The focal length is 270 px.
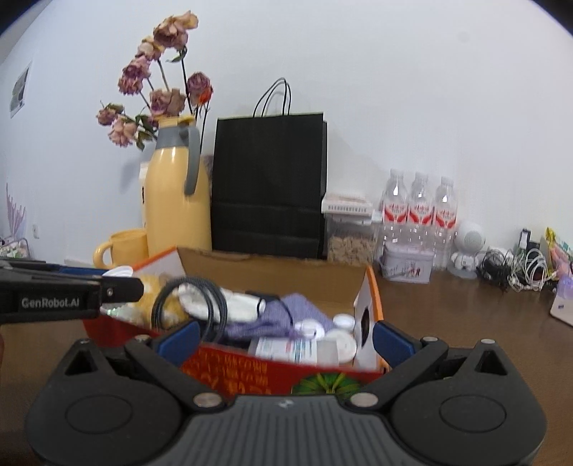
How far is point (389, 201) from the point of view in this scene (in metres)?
0.566

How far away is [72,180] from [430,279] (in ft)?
4.415

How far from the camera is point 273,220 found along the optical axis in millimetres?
568

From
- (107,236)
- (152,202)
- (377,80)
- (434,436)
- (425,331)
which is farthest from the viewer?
(107,236)

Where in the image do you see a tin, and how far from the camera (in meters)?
(405, 264), 0.501 meters

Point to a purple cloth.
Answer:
(283,313)

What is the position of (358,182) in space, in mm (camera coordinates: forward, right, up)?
(609, 172, 184)

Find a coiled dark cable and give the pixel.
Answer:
[207, 297]

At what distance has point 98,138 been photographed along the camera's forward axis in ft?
2.459

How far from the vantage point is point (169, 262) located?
41.4 centimetres

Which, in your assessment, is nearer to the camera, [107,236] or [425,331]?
[425,331]

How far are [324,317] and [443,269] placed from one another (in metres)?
0.418

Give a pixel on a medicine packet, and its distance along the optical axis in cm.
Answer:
(286, 350), 23.3 cm

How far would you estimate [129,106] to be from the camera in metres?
0.683

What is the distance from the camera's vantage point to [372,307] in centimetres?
28.0

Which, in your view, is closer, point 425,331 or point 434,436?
point 434,436

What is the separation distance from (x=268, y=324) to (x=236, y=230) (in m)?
0.385

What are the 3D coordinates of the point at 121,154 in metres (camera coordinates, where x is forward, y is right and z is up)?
(0.744, -0.578, 0.363)

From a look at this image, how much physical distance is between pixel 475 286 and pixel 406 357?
54.4cm

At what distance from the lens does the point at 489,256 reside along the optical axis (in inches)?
20.44

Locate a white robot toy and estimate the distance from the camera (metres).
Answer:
(465, 247), 0.527 metres

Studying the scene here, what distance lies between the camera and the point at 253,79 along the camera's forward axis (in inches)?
22.92
